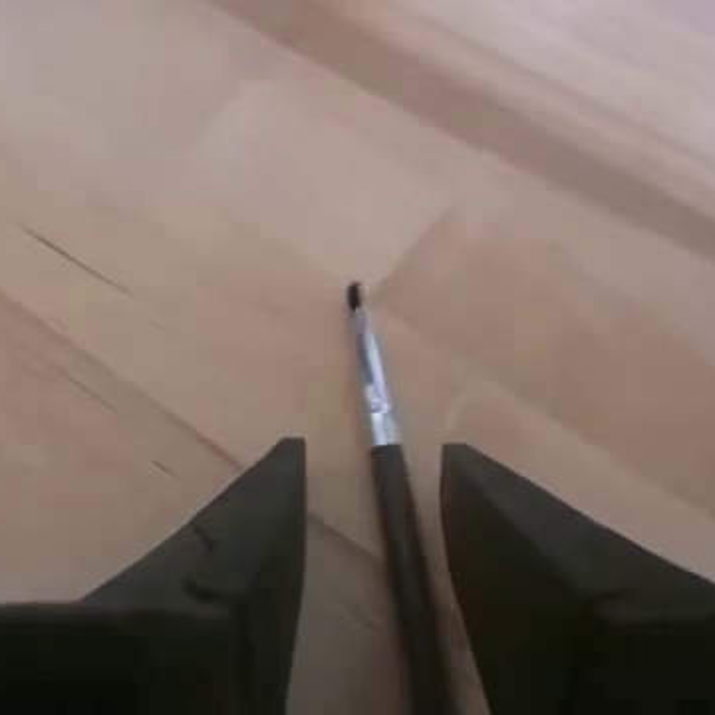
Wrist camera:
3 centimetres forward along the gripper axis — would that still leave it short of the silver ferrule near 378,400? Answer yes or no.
No.

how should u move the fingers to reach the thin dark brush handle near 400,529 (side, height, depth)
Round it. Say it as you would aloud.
Right by zero centimetres / down by one centimetre / back by zero centimetres.

